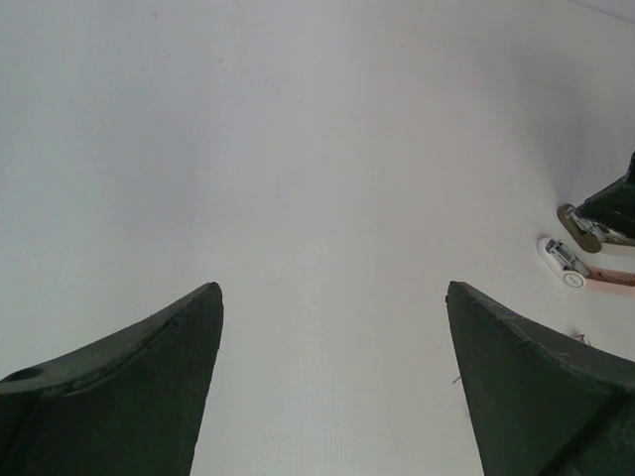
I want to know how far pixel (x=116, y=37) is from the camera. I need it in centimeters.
Close to 39.7 centimeters.
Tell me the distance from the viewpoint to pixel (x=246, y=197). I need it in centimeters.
38.8 centimeters, roughly.
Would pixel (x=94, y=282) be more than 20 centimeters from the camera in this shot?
Yes
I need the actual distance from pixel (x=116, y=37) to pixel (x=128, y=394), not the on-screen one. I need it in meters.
I'd say 0.406 meters.
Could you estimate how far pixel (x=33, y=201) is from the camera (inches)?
13.2 inches, roughly.
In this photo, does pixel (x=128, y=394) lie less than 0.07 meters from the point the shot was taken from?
No
